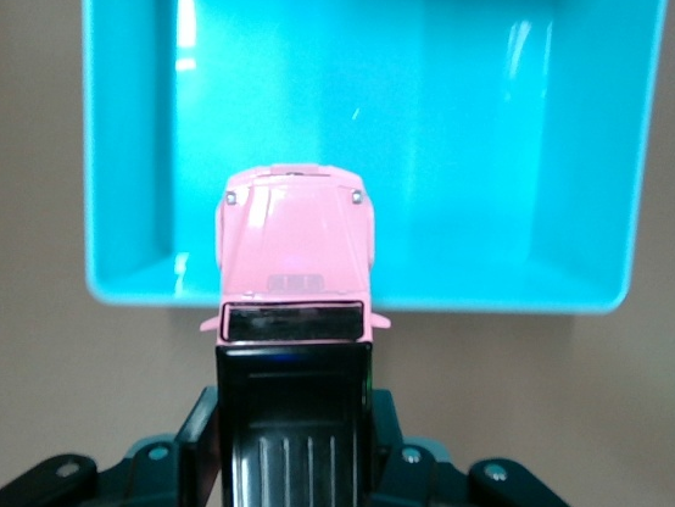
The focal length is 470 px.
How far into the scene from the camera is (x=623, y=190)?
0.993 feet

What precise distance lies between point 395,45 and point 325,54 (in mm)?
53

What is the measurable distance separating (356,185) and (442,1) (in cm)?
26.8

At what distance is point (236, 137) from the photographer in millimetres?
348

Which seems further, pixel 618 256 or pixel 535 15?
pixel 535 15

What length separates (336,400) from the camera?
14.1 cm

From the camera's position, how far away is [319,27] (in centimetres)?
34.3

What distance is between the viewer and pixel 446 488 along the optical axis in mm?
110

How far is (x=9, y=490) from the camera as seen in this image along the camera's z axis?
102 millimetres

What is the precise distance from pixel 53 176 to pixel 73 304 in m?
0.096

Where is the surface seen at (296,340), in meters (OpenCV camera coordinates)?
(-0.012, 0.026, 0.139)

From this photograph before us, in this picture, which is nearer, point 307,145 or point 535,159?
point 307,145

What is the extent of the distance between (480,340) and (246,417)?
296 millimetres

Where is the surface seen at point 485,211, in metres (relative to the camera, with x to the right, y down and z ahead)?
(0.119, -0.034, 0.381)

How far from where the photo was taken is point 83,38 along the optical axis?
324 mm

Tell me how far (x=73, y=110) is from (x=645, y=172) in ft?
1.482

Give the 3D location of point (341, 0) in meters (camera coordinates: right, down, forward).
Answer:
(0.003, -0.187, 0.342)

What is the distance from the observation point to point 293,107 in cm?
35.0

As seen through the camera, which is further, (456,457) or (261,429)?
(456,457)

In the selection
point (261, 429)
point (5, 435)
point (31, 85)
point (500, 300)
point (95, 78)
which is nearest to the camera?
point (261, 429)

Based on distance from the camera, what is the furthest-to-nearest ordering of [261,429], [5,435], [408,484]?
[5,435] → [261,429] → [408,484]

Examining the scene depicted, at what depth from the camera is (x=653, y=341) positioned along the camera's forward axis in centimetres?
41.7

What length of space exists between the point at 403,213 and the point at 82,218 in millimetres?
242
